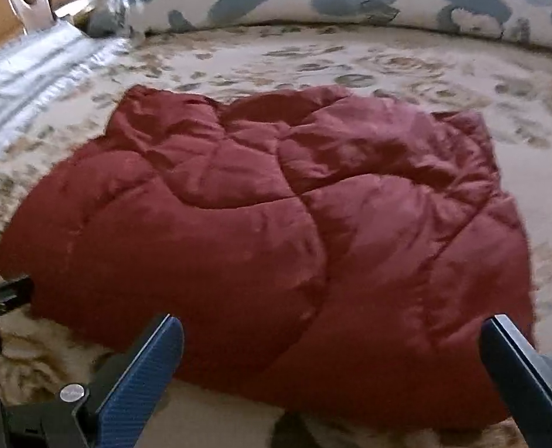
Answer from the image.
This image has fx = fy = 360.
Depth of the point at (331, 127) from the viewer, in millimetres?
About 285 mm.
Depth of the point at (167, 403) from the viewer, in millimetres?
About 229 mm.
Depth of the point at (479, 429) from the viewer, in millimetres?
About 178 mm.
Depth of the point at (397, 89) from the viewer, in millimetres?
About 532 mm.
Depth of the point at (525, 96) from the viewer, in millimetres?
About 488 mm.
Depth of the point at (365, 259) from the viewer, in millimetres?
About 207 mm.
